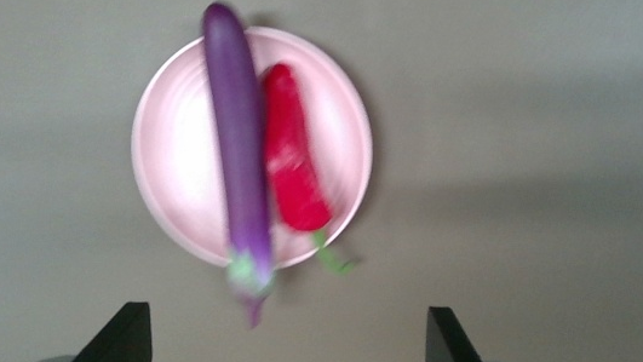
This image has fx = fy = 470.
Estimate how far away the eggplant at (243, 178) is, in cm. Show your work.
Physical size ~ 24.3 cm
Edge pixels: (227, 6), (258, 321)
Size in pixels = sqrt((258 - 227)**2 + (321 - 6)**2) = 317 px
Depth = focal length * physical size / size in pixels = 470 * 24.3 / 317 = 36.0 cm
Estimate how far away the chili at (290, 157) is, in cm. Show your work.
Physical size ~ 15.2 cm
Edge pixels: (266, 72), (317, 253)
Size in pixels = sqrt((317 - 266)**2 + (253 - 72)**2) = 188 px
Depth = focal length * physical size / size in pixels = 470 * 15.2 / 188 = 38.0 cm
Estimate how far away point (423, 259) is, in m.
0.40
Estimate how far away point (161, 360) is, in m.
0.46
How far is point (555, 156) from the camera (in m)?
0.37
